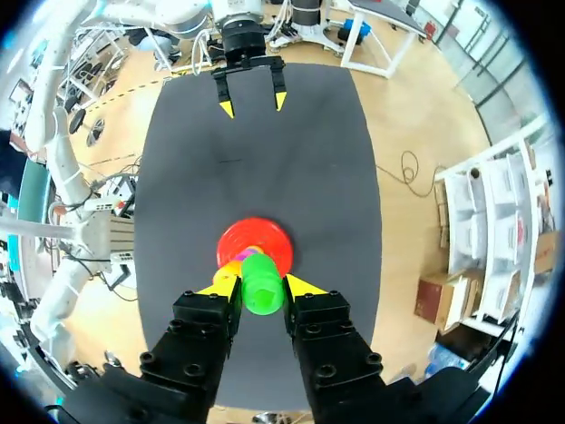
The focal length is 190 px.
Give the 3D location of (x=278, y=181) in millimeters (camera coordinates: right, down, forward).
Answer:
(-8, -73, 451)

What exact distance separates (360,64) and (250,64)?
1668 millimetres

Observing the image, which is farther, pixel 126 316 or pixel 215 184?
pixel 126 316

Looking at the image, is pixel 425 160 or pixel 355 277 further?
pixel 425 160

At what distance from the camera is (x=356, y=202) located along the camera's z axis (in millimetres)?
442

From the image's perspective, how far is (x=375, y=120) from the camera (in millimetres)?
1240

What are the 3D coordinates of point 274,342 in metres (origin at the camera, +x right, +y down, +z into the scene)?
(-0.015, 0.334, 0.408)

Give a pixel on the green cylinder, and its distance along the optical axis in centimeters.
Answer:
(262, 283), 10.0 centimeters

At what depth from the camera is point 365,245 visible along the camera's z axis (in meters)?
0.430

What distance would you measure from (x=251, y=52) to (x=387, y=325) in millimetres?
1632

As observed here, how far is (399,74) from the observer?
4.296 feet

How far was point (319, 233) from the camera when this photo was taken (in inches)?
17.19

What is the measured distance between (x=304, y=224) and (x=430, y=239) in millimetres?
1312

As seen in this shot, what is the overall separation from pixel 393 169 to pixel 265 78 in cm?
111.4

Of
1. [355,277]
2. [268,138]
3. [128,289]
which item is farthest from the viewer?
[128,289]

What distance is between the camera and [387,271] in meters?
1.127

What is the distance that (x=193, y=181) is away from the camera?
45.4cm

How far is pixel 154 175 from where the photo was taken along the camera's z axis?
45.7cm
